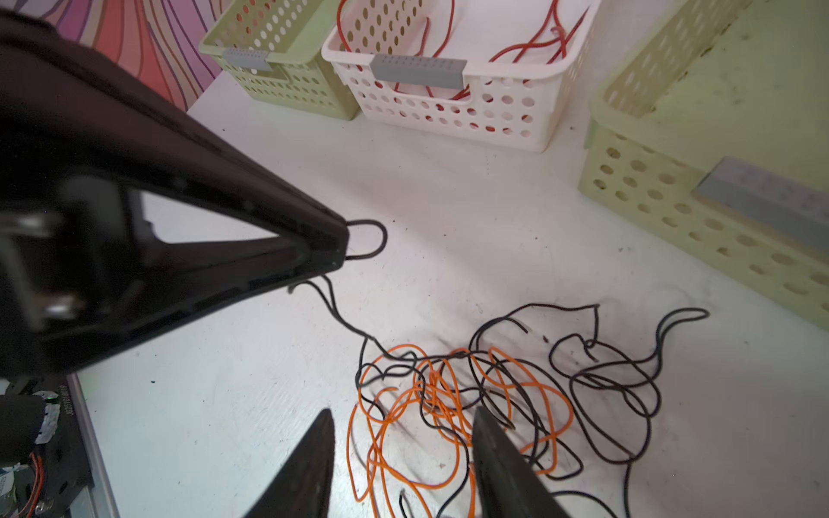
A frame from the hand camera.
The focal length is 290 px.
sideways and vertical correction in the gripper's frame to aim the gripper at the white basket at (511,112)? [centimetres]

Right by 8.8 centimetres / up by 8.1 centimetres

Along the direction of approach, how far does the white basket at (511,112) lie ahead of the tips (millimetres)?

About 178 millimetres

